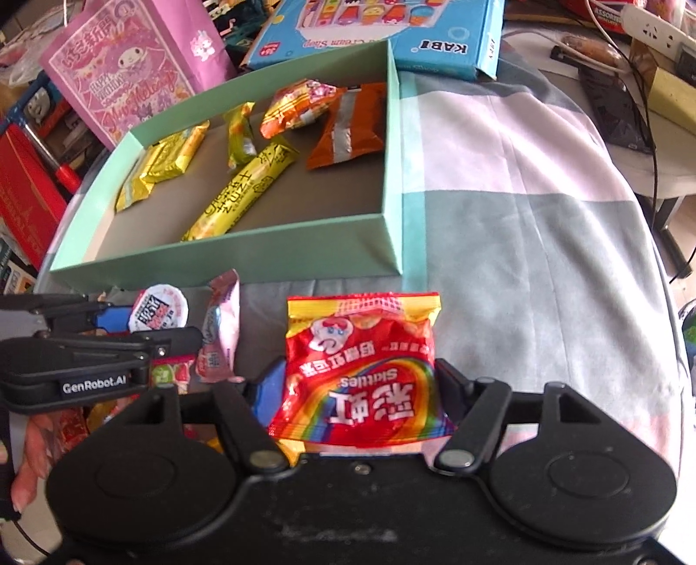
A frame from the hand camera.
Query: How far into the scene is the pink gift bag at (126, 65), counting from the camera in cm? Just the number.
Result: 27.2
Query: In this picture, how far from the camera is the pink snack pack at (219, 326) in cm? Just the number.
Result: 19.5
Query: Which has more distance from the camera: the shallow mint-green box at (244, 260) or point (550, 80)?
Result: point (550, 80)
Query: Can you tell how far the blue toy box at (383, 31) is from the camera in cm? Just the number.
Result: 29.4
